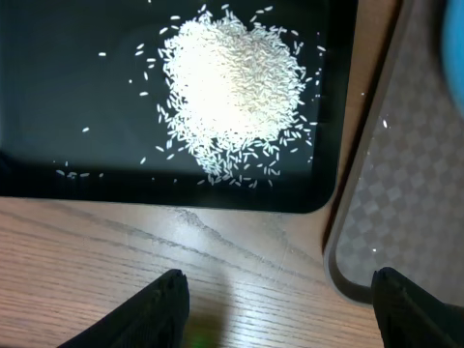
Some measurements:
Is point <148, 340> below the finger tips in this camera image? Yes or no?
Yes.
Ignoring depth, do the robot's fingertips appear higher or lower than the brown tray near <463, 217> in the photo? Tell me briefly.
In the photo, the robot's fingertips appear lower than the brown tray near <463, 217>.
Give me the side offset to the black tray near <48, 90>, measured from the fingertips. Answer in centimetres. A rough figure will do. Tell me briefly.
Close to 18 centimetres left.
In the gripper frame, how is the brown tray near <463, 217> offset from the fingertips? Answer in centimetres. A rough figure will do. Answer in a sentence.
The fingertips will meet the brown tray near <463, 217> after a gripper-frame move of 18 centimetres right, 10 centimetres down and 18 centimetres forward.
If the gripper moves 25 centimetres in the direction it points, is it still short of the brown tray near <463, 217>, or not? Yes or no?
No
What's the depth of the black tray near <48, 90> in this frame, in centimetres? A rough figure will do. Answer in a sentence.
It's about 24 centimetres away.
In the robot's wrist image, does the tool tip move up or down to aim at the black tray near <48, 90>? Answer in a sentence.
Shift up, then it points at the black tray near <48, 90>.
